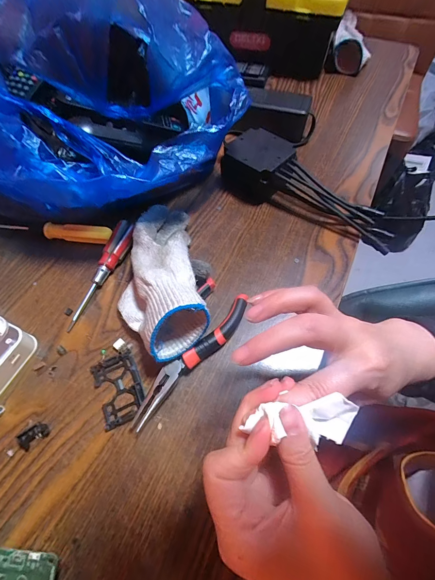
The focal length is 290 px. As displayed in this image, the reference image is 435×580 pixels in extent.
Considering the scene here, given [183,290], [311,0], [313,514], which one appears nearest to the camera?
[313,514]

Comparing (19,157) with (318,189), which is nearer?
(19,157)

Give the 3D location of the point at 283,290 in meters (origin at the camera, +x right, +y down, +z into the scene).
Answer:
(0.040, 0.000, 0.179)

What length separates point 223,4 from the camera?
481 millimetres

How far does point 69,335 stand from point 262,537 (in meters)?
0.251

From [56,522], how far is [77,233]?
28.2 cm

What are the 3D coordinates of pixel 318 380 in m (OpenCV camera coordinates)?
(0.057, 0.051, 0.167)

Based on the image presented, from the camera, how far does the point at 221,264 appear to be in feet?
1.144

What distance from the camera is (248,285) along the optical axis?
33.3cm

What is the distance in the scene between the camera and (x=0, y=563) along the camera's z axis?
0.192 meters

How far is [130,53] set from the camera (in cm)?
41.3

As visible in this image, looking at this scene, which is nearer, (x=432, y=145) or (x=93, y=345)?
(x=93, y=345)

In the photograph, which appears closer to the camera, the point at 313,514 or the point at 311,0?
the point at 313,514

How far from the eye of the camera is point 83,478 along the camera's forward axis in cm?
24.2

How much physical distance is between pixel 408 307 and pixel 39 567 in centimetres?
54.3

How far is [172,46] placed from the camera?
298 millimetres

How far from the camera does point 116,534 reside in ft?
0.732

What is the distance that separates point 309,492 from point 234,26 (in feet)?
2.237

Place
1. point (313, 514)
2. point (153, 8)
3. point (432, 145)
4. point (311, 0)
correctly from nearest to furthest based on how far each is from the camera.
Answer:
point (313, 514), point (153, 8), point (311, 0), point (432, 145)

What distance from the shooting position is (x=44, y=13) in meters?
0.282

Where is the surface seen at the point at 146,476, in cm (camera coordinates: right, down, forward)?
(-5.8, 15.4, 24.2)

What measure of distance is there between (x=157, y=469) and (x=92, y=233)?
0.263m

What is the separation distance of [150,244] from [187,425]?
180mm
